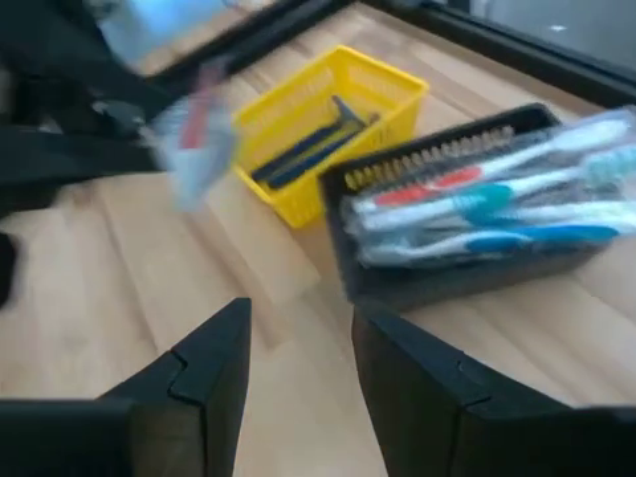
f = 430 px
Which of the two, the black basket at (407, 289) or the yellow basket at (380, 90), is closer to the fingers of the gripper?
(a) the yellow basket
(b) the black basket
-> b
